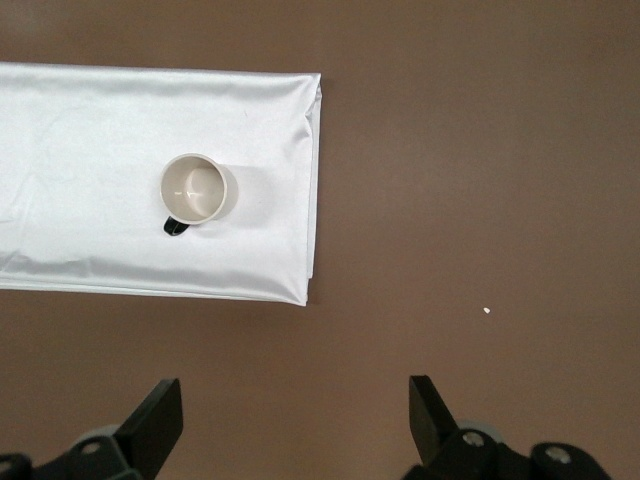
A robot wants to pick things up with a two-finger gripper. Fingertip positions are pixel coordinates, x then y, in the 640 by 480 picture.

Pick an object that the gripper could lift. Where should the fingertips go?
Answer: [[212, 181], [242, 173]]

